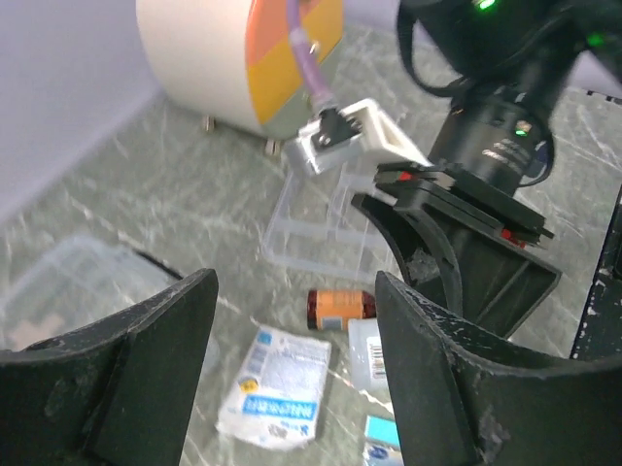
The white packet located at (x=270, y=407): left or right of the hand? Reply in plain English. From what I can see, left.
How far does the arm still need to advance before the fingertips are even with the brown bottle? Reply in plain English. I'd say 11.7 cm.
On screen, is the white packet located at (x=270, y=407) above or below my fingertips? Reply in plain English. The white packet located at (x=270, y=407) appears below the fingertips in the image.
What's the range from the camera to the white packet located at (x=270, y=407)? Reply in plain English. 37.3 cm.
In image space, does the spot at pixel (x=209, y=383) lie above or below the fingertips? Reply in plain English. The spot at pixel (x=209, y=383) appears below the fingertips in the frame.
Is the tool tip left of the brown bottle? yes
